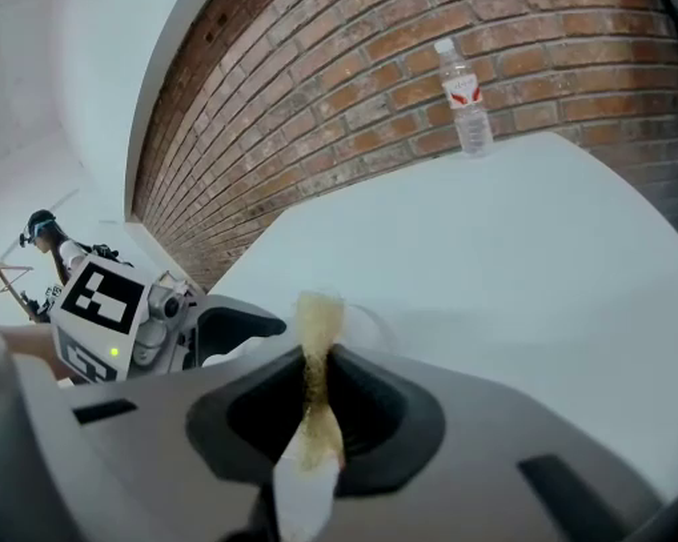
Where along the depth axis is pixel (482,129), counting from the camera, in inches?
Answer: It's 10.8 inches away.
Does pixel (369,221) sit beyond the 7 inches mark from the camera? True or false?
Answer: true
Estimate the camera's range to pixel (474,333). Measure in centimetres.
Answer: Roughly 14.1 centimetres.
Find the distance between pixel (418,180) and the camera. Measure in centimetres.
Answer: 36.9 centimetres, roughly.
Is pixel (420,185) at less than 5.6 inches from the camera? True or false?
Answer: false
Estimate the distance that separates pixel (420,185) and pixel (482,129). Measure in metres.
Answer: Somewhere around 0.165 metres.
